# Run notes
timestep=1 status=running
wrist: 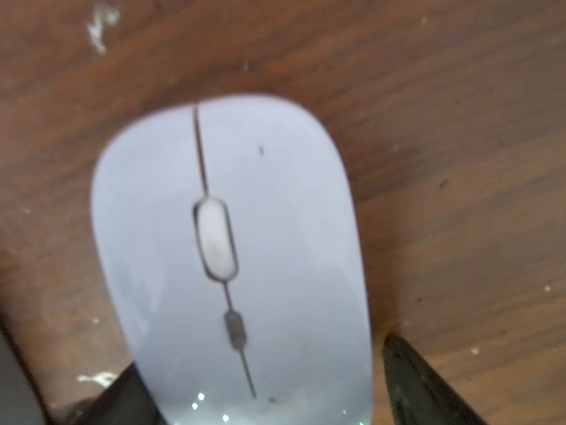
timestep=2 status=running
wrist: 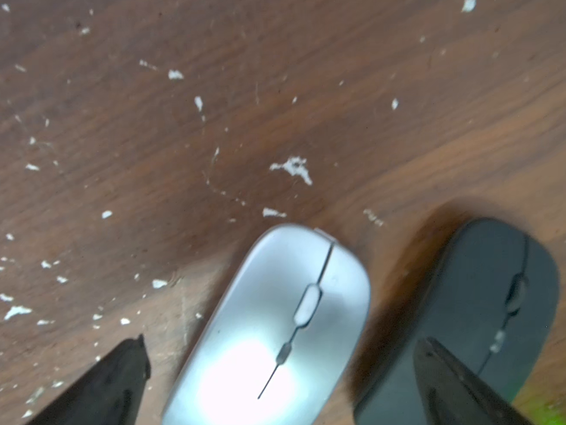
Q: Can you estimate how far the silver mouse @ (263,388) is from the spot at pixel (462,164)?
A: It's about 12.5 cm.
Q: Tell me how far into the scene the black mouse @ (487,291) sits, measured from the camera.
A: I'd say 12.5 cm.
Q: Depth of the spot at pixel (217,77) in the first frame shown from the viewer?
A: Around 6.4 cm.
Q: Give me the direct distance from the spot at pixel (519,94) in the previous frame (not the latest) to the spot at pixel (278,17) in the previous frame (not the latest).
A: 5.8 cm
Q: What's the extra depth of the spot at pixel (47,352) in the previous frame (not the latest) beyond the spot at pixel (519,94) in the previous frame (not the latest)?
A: It's 2.8 cm deeper.
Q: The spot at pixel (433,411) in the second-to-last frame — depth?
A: Estimated at 7.2 cm.
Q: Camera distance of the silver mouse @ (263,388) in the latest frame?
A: 12.4 cm, roughly.
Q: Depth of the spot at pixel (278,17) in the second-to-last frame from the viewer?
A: Roughly 6.0 cm.
